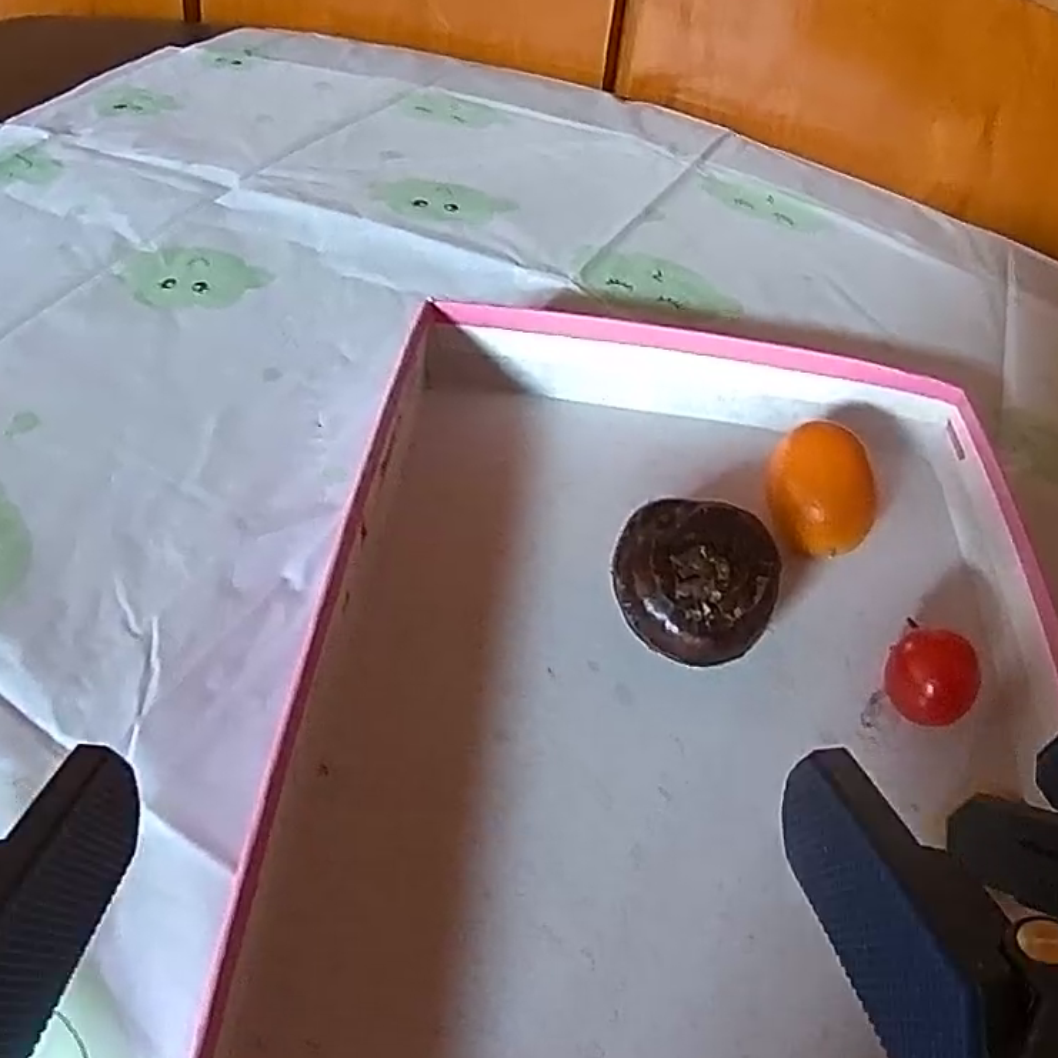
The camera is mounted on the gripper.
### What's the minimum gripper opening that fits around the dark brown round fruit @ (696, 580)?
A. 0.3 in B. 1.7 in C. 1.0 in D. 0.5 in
B.

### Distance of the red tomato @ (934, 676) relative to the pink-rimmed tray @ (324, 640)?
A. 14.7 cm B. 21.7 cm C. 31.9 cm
A.

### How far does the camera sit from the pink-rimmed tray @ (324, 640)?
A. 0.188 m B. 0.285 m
A.

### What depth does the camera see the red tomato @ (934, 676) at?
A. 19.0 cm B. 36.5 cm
A.

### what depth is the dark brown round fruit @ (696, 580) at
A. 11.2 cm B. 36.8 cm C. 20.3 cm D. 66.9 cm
C.

